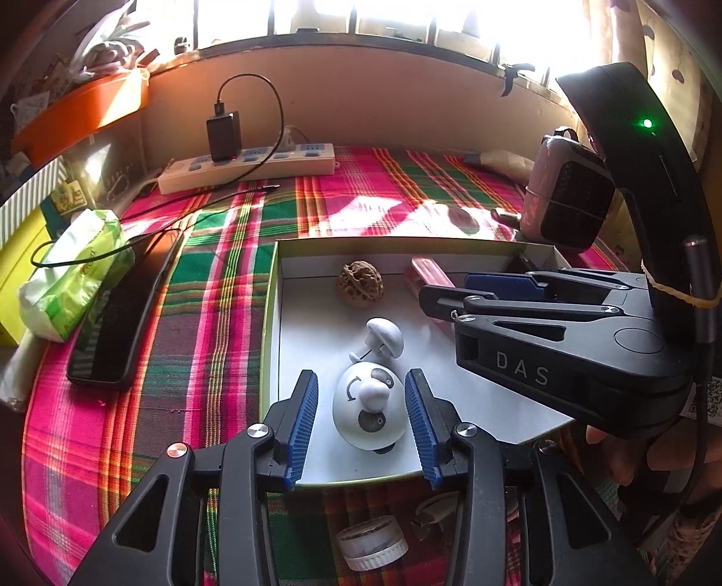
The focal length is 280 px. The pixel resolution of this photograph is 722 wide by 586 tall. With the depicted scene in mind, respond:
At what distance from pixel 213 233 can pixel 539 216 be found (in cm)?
33.3

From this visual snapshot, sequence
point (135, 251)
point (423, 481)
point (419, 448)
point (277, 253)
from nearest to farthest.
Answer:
1. point (419, 448)
2. point (423, 481)
3. point (277, 253)
4. point (135, 251)

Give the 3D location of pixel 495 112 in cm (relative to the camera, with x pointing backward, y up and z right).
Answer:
(-40.1, 38.0, 26.2)

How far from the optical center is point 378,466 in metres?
0.119

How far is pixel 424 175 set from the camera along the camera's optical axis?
0.367 meters

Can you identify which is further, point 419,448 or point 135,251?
point 135,251

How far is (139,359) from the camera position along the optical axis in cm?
14.1

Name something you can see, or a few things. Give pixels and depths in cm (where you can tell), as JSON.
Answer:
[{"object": "walnut", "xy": [360, 285], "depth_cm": 16.8}, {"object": "small white knob", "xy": [384, 334], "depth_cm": 14.4}, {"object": "white egg-shaped toy", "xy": [368, 415], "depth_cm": 11.6}, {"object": "black phone", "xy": [124, 311], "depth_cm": 15.5}, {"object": "white jar lid", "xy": [372, 541], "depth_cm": 7.8}, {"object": "green tissue pack", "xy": [72, 275]}]

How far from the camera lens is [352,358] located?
0.156 meters

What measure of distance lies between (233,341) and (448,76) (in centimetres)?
52.8

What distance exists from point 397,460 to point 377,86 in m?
0.514

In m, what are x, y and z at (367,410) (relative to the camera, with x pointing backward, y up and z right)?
(-0.117, -0.046, 0.003)

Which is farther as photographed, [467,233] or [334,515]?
[467,233]

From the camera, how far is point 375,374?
5.11 inches

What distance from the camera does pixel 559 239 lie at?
251mm

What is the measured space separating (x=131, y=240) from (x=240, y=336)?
0.175m

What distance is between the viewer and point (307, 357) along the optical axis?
157mm

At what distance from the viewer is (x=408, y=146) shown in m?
0.453
